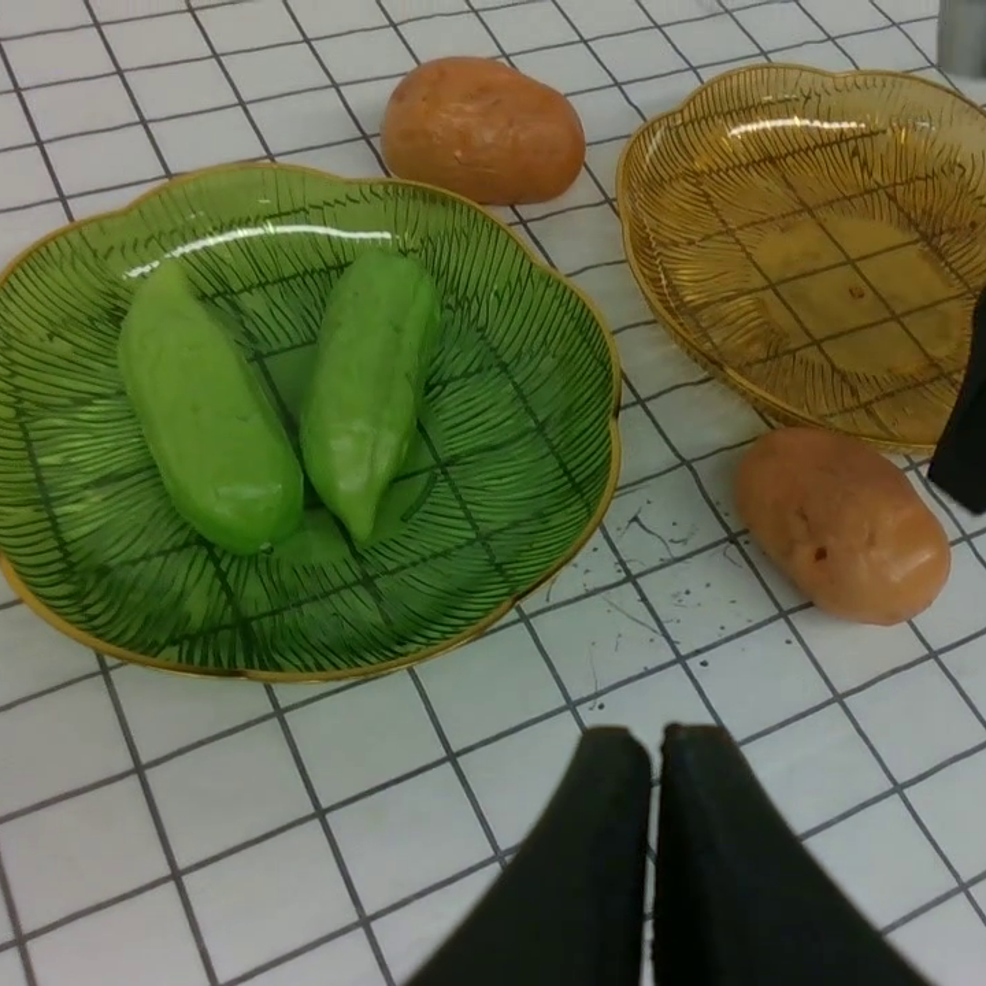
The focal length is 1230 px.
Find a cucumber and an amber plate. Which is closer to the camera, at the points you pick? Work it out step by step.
Cucumber: at (210, 422), depth ≈ 44.5 cm
Amber plate: at (830, 193), depth ≈ 64.8 cm
Comparison: 44.5 < 64.8
Closer: cucumber
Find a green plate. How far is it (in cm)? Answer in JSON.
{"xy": [314, 611], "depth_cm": 45.7}
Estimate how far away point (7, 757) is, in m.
0.412
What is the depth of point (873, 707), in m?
0.475
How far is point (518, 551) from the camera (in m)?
0.479
